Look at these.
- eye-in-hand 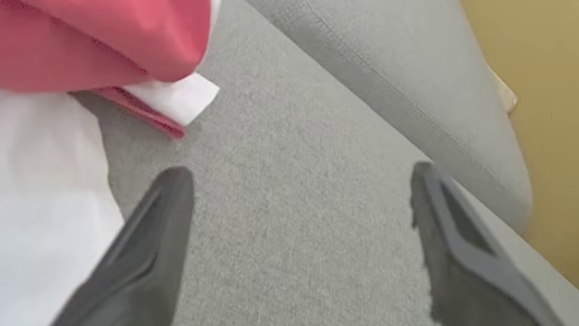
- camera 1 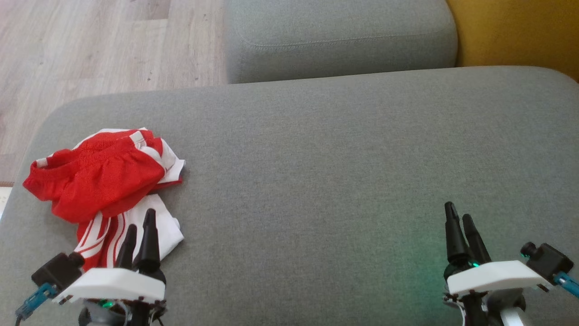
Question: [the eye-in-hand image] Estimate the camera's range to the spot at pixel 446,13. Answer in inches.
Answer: ~40.9 in

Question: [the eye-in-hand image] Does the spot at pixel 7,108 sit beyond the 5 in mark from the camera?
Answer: Yes

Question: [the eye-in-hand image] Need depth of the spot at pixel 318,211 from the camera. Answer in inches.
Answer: ~12.6 in

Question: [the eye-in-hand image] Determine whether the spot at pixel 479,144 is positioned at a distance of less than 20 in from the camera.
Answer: No

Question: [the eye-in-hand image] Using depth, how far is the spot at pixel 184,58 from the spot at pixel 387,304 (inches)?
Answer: ~7.3 in

